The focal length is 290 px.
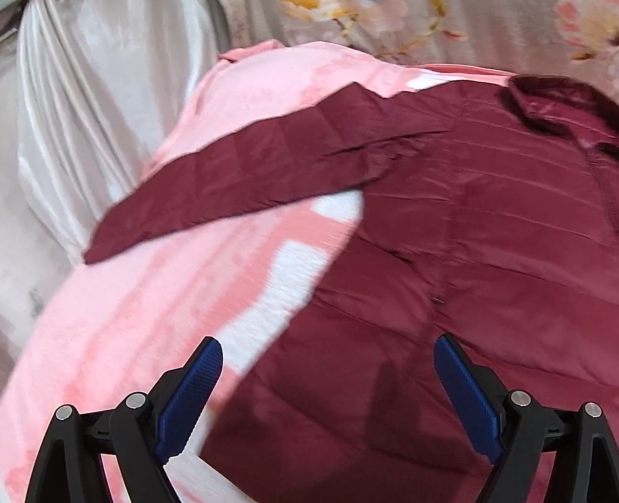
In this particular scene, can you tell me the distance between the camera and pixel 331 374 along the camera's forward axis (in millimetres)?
142

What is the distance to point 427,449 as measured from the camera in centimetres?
10.0

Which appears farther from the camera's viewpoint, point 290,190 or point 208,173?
point 208,173

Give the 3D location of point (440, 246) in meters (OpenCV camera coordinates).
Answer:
(0.090, -0.004, 0.185)

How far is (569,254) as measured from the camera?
147mm

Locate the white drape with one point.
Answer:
(94, 103)

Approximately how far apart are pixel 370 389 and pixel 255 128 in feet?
1.135

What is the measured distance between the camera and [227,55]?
1.653 feet

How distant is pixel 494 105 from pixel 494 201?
0.663 feet

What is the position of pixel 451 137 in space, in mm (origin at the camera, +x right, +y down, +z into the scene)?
(153, -127, 273)

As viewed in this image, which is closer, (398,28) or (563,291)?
(563,291)

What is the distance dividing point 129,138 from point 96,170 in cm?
8.2

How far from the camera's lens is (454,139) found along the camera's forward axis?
0.269 metres

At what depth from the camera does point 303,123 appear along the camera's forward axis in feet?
1.110

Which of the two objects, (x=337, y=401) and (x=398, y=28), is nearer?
(x=337, y=401)

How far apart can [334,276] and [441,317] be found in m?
0.075

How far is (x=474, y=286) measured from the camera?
15.5cm

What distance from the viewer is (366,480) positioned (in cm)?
9.6

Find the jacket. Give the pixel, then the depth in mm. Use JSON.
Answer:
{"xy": [515, 238], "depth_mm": 170}
